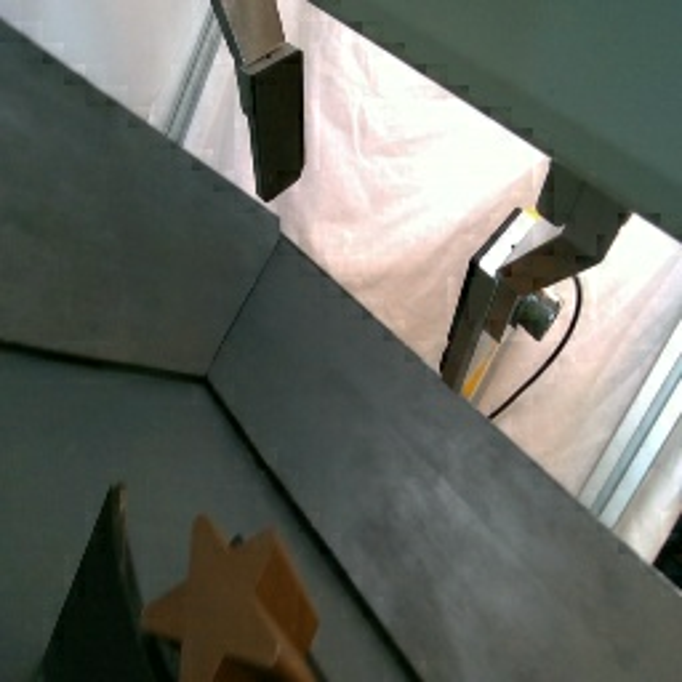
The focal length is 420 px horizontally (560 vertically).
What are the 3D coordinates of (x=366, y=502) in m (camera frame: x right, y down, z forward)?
(0.031, 0.112, 0.394)

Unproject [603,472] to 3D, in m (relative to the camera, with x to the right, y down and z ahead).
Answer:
(0.288, 0.103, 0.440)

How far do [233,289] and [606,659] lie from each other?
0.463 meters

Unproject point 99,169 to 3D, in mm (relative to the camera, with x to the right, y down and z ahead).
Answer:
(-225, -127, 399)

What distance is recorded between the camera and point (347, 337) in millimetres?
512

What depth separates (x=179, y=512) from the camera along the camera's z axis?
1.017 ft

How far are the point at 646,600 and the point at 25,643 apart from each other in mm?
437

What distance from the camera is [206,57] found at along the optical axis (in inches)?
35.09

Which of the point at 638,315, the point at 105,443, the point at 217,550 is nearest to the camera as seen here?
the point at 217,550

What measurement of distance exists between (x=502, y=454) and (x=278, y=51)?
380 mm

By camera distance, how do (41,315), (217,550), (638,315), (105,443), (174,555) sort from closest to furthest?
(217,550) → (174,555) → (105,443) → (41,315) → (638,315)

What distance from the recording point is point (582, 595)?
1.144ft

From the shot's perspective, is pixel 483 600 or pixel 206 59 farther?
pixel 206 59

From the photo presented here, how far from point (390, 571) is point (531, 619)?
11.7 centimetres

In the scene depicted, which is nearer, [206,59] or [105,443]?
[105,443]

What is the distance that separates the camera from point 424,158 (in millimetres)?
635

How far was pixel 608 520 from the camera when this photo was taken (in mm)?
421

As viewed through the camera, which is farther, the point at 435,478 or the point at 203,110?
the point at 203,110

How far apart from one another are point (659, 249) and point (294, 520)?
1.518 feet

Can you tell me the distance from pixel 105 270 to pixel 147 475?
165 mm

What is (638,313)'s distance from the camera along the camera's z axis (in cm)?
47.0

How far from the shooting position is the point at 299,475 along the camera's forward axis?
41.1cm

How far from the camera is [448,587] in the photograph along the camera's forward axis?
1.155ft
